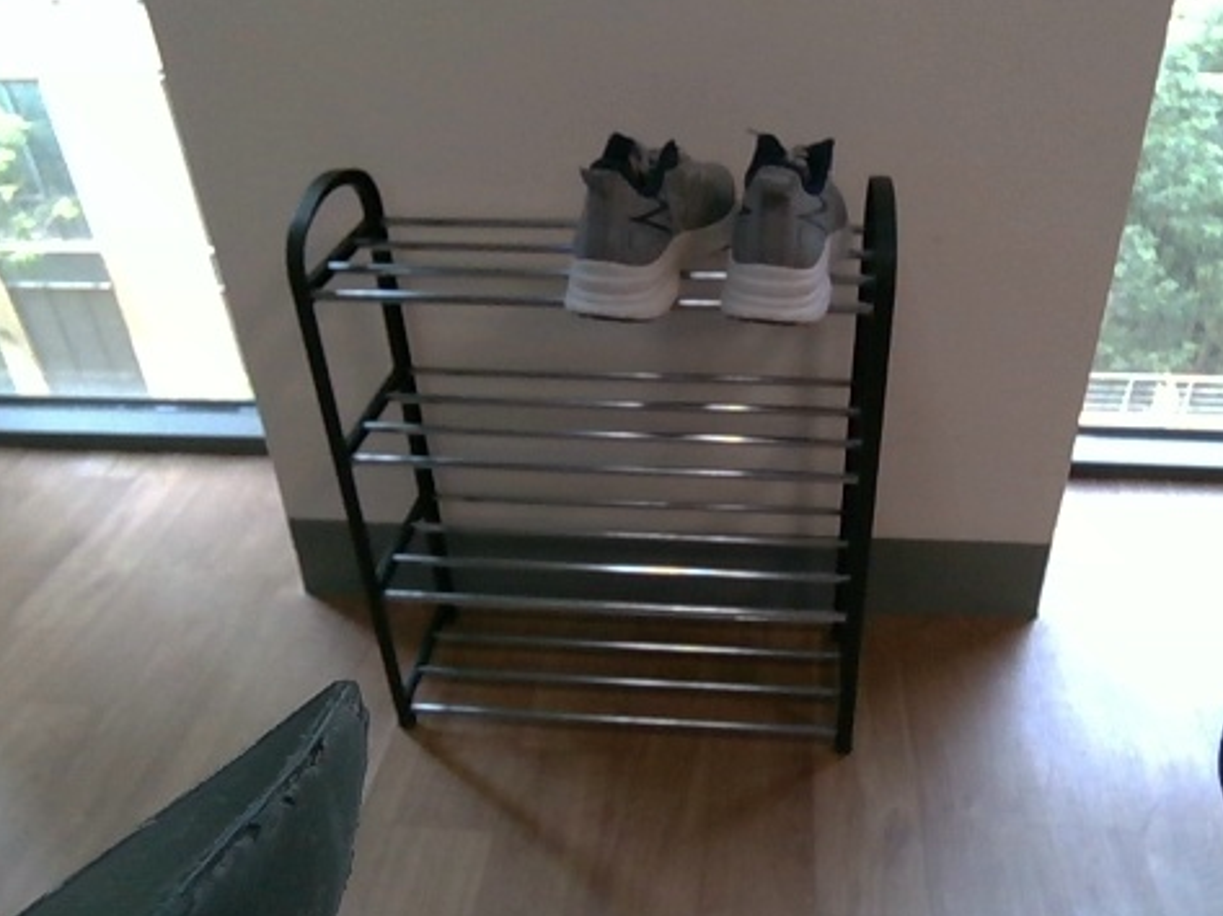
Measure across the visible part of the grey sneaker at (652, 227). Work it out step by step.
Physical span ≈ 13.8 cm
Edges: (640, 319), (664, 145)
Span in pixels = √((664 − 640)² + (319 − 145)²) = 176 px
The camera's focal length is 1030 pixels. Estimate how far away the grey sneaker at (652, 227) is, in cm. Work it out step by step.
Depth = focal length × physical span ÷ span in pixels = 1030 × 13.8 ÷ 176 = 80.8 cm
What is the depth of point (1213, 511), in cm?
143.9
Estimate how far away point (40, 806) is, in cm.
100.2
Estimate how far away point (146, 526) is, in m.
1.404
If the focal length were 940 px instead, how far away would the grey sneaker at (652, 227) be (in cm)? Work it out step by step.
Depth = focal length × physical span ÷ span in pixels = 940 × 13.8 ÷ 176 = 73.7 cm
